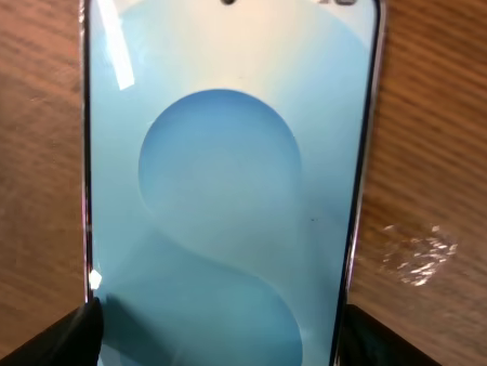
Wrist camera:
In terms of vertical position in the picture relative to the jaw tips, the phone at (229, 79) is further up.
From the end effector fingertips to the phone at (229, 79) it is 2.5 in.
